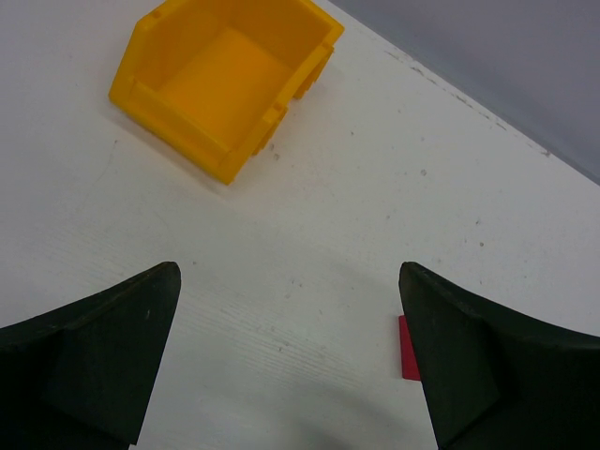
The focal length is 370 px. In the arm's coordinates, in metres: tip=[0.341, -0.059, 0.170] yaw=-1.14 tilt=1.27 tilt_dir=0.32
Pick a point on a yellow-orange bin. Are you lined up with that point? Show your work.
Yellow-orange bin: at (225, 80)
Going straight down, the gripper lands at: (220, 335)
Gap right in the image ≈ -0.021 m
Gap up in the image ≈ 0.247 m
Image right, in the arm's axes = (cos(yaw), sin(yaw)) = (cos(-1.14), sin(-1.14)) = (0.418, -0.909)
Image up, in the arm's axes = (-sin(yaw), cos(yaw)) = (0.909, 0.418)
Move = gap right × image right + gap up × image up = -0.021 × (0.418, -0.909) + 0.247 × (0.909, 0.418) = (0.216, 0.122) m
Target = tip + move = (0.341, -0.059) + (0.216, 0.122) = (0.557, 0.063) m
Distance to move = √(0.216² + 0.122²) = 0.248 m
Lined up (within 0.02 m)? 0.248 ≥ 0.02, so no
